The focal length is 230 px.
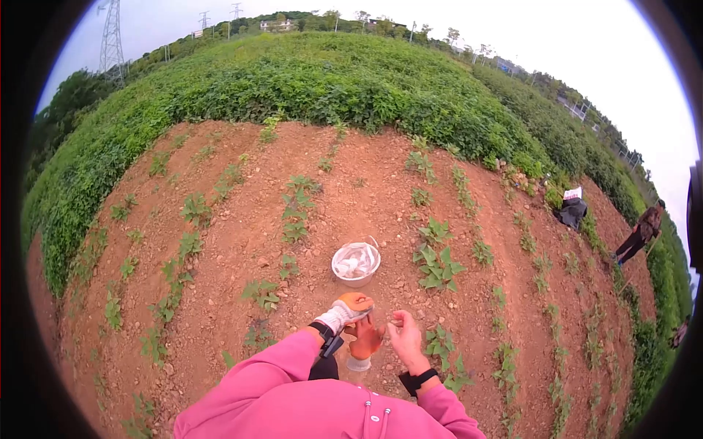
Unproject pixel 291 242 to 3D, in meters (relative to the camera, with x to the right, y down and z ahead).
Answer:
(-0.474, 0.169, 1.444)

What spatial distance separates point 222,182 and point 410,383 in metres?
1.90

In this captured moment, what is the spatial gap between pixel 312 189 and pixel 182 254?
116.0 centimetres

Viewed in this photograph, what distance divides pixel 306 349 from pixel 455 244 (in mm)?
1684

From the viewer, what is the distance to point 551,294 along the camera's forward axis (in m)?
1.54

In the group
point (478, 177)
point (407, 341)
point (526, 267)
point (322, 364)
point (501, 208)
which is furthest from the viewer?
point (478, 177)

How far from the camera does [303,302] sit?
1.21 m

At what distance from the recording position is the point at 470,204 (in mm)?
2000

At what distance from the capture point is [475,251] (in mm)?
1582

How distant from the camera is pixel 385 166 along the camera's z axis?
230.2 centimetres

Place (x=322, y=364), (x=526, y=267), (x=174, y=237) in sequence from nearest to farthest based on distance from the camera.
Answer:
(x=322, y=364) < (x=174, y=237) < (x=526, y=267)

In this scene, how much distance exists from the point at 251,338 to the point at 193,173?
1.73m

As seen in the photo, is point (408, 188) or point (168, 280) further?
point (408, 188)

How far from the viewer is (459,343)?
3.996ft

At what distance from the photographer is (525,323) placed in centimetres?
133.8

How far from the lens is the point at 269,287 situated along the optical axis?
1203mm

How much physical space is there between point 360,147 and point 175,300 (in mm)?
2341

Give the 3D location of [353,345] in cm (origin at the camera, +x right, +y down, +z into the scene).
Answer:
(-2.6, 34.9, 54.3)

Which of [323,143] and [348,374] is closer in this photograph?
[348,374]

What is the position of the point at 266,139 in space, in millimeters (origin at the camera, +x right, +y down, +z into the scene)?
(-1036, -833, 2149)

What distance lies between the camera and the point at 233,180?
1722mm

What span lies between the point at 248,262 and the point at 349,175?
3.889 feet

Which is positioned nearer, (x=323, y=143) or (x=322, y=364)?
(x=322, y=364)
